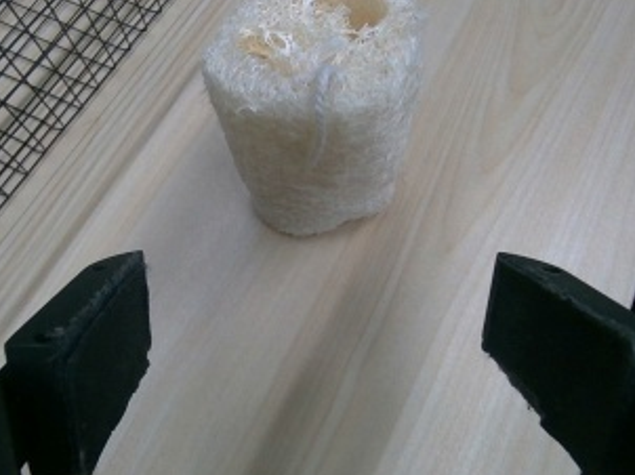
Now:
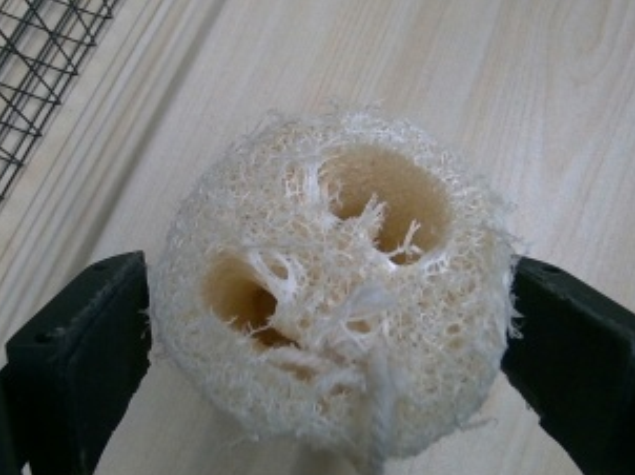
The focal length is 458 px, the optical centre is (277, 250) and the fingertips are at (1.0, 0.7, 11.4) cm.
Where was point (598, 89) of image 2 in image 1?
[557, 42]
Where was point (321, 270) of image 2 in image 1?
[304, 38]
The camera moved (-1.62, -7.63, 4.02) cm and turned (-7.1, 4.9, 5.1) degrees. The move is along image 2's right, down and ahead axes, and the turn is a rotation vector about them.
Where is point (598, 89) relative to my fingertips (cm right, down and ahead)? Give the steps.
In image 1: (557, 42)
Lens distortion: small
Corrected for the turn = (557, 42) rotated by (7.1, -4.9, -5.1) degrees = (501, -43)
Shift in y = -43 − 89 = -132 px
Pixels from centre = -43 − 250 = -293 px
Depth = (focal length × move down − pixels from centre × move ahead) / shift = (458 × (-7.63) − (-293) × 4.02) / (-132) = (-3494.54 − (-1177.86)) / (-132) = -2316.68 / (-132) = 17.6 cm
Right of the camera = (x − centre x) × depth / focal length = (598 − 277) × 17.6 / 458 = 12.3 cm
Down from the camera = (y − centre y) × depth / focal length = (89 − 250) × 17.6 / 458 = -6.2 cm
Offset = (right, down, depth) − fingertips = (12.3, -6.2, 17.6) − (1.0, 0.7, 11.4) = (11.3, -6.9, 6.2) cm
Between the fingers? no
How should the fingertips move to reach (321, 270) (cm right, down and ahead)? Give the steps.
In image 1: (304, 38)
Lens distortion: small
Corrected for the turn = (304, 38) rotated by (7.1, -4.9, -5.1) degrees = (242, -35)
Shift in y = -35 − 270 = -305 px
Pixels from centre = -35 − 250 = -285 px
Depth = (focal length × move down − pixels from centre × move ahead) / shift = (458 × (-7.63) − (-285) × 4.02) / (-305) = (-3494.54 − (-1145.7)) / (-305) = -2348.84 / (-305) = 7.7 cm
Right of the camera = (x − centre x) × depth / focal length = (321 − 277) × 7.7 / 458 = 0.7 cm
Down from the camera = (y − centre y) × depth / focal length = (270 − 250) × 7.7 / 458 = 0.3 cm
Offset = (right, down, depth) − fingertips = (0.7, 0.3, 7.7) − (1.0, 0.7, 11.4) = (-0.3, -0.4, -3.7) cm
Between the fingers? maybe
